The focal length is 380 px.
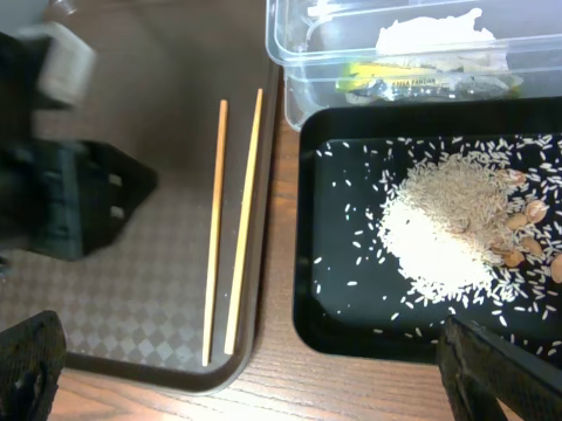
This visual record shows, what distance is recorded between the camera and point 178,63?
0.39 m

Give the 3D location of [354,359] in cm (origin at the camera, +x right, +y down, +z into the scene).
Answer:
(5.5, 11.3, 29.3)

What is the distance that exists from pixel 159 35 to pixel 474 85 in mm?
311

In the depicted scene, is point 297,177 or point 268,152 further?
point 268,152

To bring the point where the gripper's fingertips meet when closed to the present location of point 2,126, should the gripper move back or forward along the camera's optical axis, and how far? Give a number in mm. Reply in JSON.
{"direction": "forward", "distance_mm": 78}

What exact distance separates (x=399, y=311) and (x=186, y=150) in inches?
9.23

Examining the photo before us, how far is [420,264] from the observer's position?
30.3 cm

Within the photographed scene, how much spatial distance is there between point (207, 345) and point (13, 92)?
0.23 m

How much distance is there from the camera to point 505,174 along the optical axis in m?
0.31

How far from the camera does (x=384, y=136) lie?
331 millimetres

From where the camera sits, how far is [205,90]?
37.4 centimetres

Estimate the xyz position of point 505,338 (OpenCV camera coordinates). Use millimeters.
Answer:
(158, 91, 284)

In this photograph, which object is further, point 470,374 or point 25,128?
point 25,128

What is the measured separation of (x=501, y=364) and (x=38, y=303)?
1.280 ft

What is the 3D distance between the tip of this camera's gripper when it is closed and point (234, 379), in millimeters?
225

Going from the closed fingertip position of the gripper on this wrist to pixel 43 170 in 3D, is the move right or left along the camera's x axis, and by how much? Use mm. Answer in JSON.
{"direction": "left", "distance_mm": 120}

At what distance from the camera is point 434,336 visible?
29.0 centimetres

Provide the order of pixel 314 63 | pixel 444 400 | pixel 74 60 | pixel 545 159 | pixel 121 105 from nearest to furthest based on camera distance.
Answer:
pixel 74 60 → pixel 314 63 → pixel 444 400 → pixel 545 159 → pixel 121 105

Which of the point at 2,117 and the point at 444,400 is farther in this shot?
the point at 444,400

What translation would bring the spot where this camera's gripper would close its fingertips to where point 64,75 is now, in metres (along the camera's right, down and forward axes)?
(-0.113, -0.111, 0.109)

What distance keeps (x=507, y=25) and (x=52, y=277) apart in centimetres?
47.2

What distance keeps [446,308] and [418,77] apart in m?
0.17

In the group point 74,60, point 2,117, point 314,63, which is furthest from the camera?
point 314,63

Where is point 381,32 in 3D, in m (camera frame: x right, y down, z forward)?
(0.084, -0.151, 0.329)

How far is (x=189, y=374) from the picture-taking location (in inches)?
12.16

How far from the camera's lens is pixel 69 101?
207mm

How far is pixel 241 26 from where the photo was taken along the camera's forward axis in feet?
1.26
